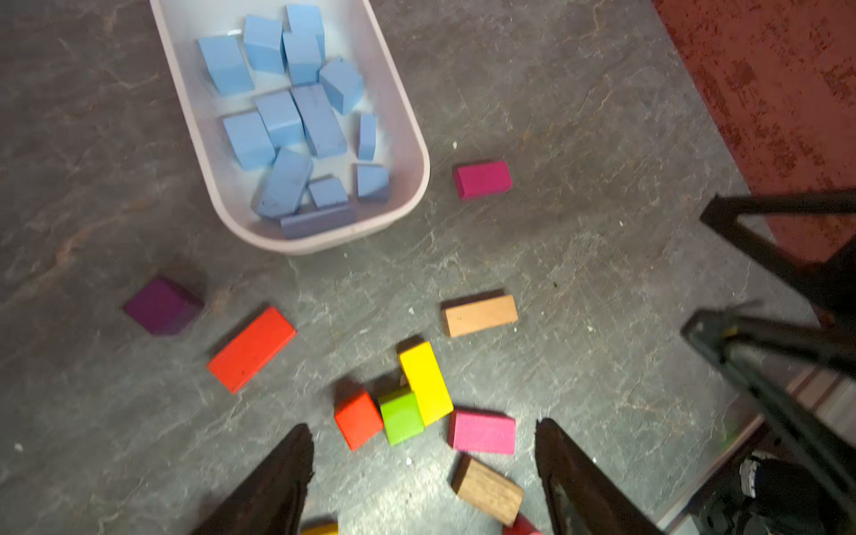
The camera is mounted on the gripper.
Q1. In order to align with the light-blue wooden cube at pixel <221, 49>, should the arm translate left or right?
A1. Left

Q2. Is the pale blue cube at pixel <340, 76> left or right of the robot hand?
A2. Left

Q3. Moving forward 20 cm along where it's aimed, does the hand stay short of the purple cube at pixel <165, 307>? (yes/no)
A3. No

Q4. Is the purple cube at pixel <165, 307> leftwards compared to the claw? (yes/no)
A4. Yes

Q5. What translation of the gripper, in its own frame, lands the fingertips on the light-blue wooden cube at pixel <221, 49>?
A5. 17.6 cm left, 12.7 cm up, 24.8 cm forward

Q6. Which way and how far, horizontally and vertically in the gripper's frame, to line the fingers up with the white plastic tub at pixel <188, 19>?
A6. 19.6 cm left, 14.7 cm up

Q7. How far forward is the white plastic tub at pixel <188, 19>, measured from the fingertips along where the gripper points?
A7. 24.7 cm

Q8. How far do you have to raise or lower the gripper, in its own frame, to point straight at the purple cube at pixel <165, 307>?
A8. 3.4 cm down

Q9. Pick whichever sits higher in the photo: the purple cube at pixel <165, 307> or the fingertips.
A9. The purple cube at pixel <165, 307>

